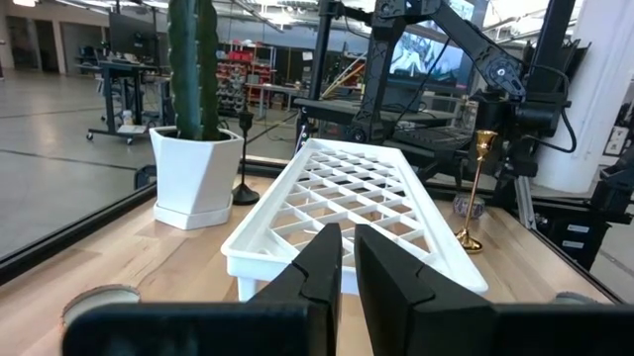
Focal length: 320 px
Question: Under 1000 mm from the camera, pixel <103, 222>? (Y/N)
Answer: Y

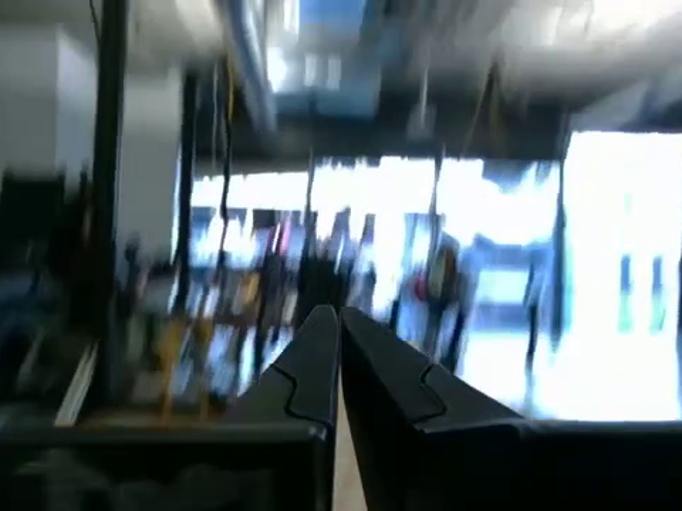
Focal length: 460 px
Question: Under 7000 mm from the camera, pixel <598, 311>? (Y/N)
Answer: Y

